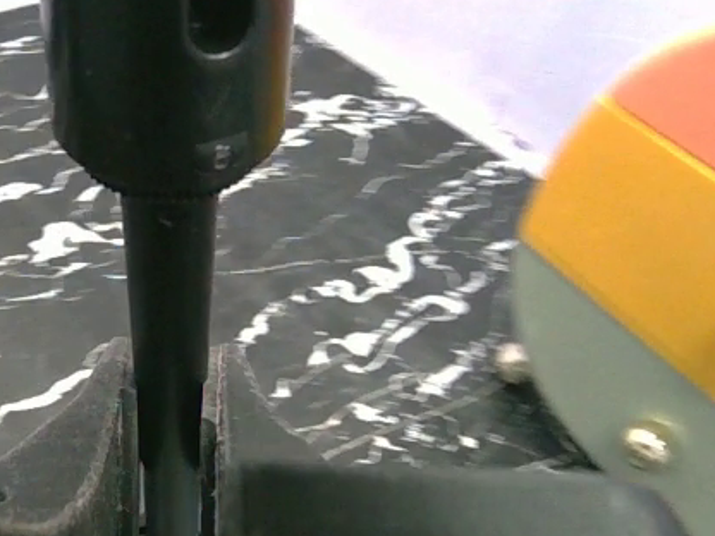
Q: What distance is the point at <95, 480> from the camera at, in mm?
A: 78 mm
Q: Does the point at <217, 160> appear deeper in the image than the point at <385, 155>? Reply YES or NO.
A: NO
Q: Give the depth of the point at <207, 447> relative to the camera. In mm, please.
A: 105 mm
